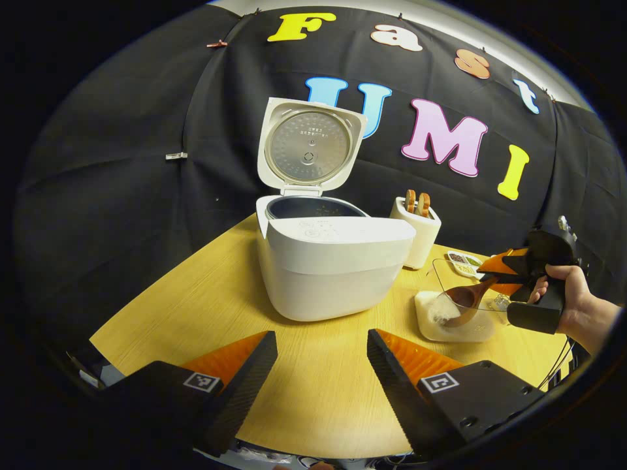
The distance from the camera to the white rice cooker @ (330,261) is 25.0 cm.
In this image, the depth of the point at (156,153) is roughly 58.5 cm.
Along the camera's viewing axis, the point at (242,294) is 37.7 cm out.
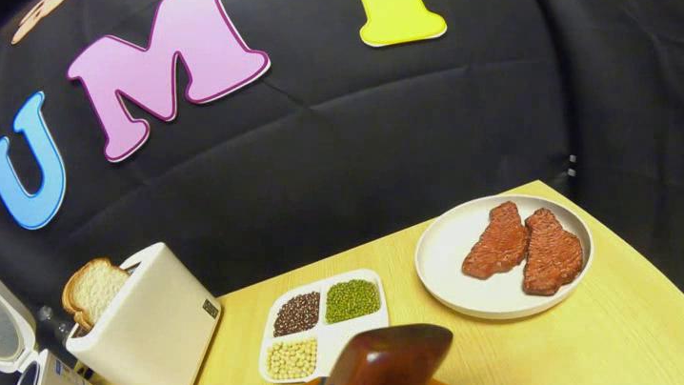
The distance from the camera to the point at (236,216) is 54.0 cm.
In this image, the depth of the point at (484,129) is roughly 54.8 cm.
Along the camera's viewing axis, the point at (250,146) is 50.4 cm out.
